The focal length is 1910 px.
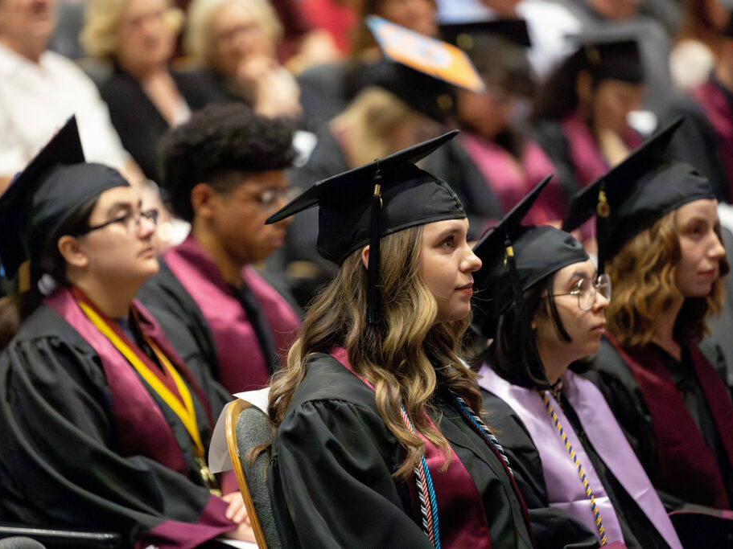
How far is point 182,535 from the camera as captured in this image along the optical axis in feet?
17.8

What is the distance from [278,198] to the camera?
24.7 ft

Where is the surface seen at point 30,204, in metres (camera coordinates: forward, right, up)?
(6.09, -1.07, 0.22)

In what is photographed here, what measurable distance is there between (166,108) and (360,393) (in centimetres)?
678

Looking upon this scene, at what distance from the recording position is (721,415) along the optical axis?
626 cm

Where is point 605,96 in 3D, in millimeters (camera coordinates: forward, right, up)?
(11804, 1474, 1097)

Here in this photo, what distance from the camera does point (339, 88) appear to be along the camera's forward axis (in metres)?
12.2

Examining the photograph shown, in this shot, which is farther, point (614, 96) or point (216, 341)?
point (614, 96)

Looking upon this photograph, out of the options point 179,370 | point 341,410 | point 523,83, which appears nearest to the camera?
point 341,410

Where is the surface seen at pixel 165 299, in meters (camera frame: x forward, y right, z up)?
(7.35, -0.77, -0.10)

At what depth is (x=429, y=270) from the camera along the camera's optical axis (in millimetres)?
4356

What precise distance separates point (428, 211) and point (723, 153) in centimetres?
855

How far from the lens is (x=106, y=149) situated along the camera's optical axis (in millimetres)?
9955

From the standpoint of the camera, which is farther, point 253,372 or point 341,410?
point 253,372

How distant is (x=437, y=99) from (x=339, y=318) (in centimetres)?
585

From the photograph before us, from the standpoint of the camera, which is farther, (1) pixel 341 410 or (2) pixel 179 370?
(2) pixel 179 370

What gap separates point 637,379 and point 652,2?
1045 centimetres

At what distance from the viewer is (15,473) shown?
5.55 metres

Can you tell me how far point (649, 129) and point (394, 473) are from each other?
362 inches

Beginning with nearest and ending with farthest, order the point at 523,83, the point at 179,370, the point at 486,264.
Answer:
the point at 486,264 → the point at 179,370 → the point at 523,83

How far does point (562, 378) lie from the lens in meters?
5.78

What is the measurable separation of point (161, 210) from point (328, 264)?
91 centimetres

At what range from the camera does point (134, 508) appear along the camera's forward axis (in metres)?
5.61
